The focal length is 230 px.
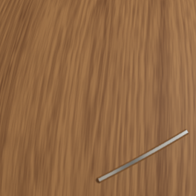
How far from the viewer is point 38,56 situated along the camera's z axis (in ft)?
0.702

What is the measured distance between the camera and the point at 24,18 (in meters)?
0.235

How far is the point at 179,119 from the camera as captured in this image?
17.3 centimetres

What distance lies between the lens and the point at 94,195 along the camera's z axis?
0.165 m

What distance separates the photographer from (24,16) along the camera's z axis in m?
0.237

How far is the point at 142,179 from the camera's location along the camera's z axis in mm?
163

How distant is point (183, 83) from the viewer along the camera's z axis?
7.16 inches

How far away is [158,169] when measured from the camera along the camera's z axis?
0.163m
